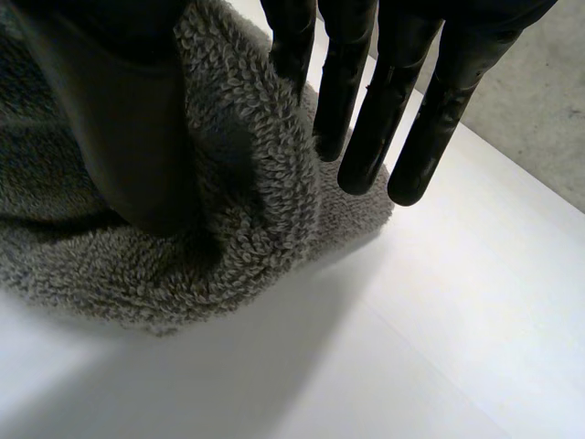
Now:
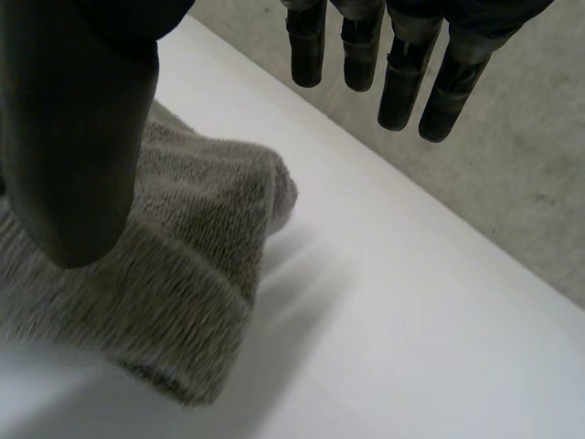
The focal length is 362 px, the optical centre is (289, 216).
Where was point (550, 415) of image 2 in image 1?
[540, 301]
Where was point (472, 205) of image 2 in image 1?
[497, 126]
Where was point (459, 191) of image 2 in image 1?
[484, 111]
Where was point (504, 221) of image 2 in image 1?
[531, 142]
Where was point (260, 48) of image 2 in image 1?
out of view
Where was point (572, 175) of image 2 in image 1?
out of view
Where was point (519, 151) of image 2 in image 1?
[553, 62]
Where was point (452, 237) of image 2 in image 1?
[469, 153]
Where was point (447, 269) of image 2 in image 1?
[456, 176]
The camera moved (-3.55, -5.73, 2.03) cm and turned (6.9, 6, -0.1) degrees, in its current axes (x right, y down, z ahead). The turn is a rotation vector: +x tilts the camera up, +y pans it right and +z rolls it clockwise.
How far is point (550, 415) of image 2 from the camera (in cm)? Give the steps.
Match in image 1: (540, 301)
Lens distortion: small
Corrected for the turn = (540, 301) rotated by (-6.9, -6, 0.1) degrees = (495, 342)
Disparity in y = 342 - 415 = -73 px
Pixels from centre = 342 - 216 = 126 px
Depth = (focal length × move down - pixels from centre × move ahead) / disparity = (362 × (-5.73) - 126 × 2.03) / (-73) = (-2074.26 - 255.78) / (-73) = -2330.04 / (-73) = 31.9 cm
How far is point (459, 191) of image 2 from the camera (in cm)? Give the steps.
Match in image 1: (484, 111)
Lens distortion: small
Corrected for the turn = (484, 111) rotated by (-6.9, -6, 0.1) degrees = (433, 161)
Disparity in y = 161 - 191 = -30 px
Pixels from centre = 161 - 216 = -55 px
Depth = (focal length × move down - pixels from centre × move ahead) / disparity = (362 × (-5.73) - (-55) × 2.03) / (-30) = (-2074.26 - (-111.65)) / (-30) = -1962.61 / (-30) = 65.4 cm
